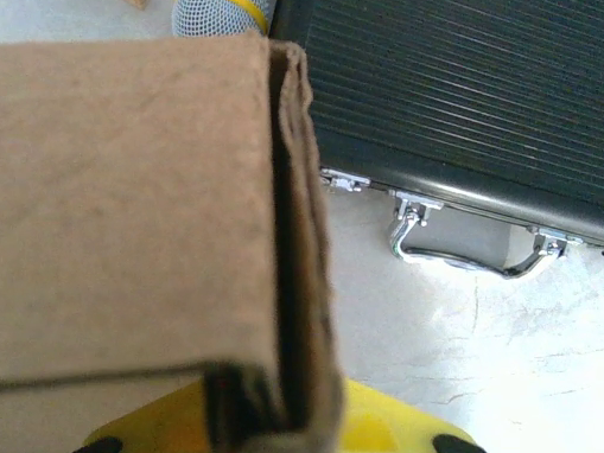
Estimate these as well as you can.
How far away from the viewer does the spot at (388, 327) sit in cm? Close to 30.2cm.
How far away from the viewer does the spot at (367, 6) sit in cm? Close to 22.2cm.
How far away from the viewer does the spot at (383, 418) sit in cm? Close to 7.2cm.
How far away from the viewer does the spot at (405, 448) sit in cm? Close to 6.3cm.
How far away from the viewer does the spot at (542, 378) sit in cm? Close to 32.9cm.
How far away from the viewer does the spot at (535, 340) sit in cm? Close to 32.7cm.
